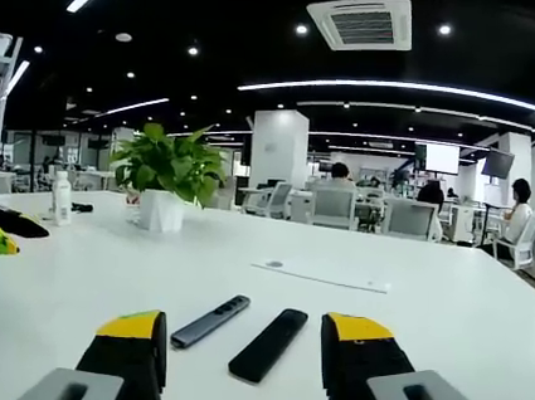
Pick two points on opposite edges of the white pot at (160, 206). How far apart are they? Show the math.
Physical size ≈ 13.6 cm
Edges: (140, 211), (183, 211)
Apparent size = 183 - 140 = 43 px
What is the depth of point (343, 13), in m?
1.835
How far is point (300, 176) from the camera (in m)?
5.540
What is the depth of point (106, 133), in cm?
543.8
